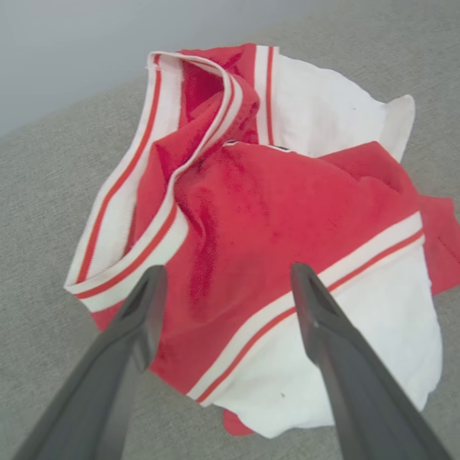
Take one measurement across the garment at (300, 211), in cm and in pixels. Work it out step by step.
Physical size ≈ 23.9 cm
Endpoints: (224, 411), (350, 81)
Apparent size = √((350 - 224)² + (411 - 81)²) = 353 px
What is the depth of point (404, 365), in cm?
16.3
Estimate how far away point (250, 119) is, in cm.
22.2
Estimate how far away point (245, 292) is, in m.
0.163
